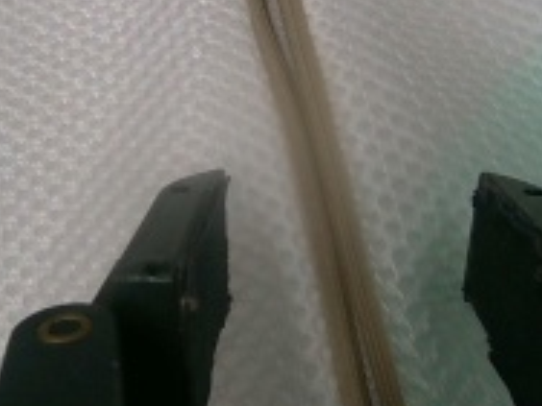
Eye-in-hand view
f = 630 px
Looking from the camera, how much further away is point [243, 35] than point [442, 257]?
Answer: 3 cm.
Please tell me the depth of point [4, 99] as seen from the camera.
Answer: 14 cm.
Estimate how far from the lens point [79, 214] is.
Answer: 11 cm.
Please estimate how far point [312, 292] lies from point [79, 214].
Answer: 4 cm.
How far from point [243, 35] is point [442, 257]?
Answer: 7 cm.
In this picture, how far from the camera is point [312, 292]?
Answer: 11 cm.
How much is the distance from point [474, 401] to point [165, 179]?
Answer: 7 cm.
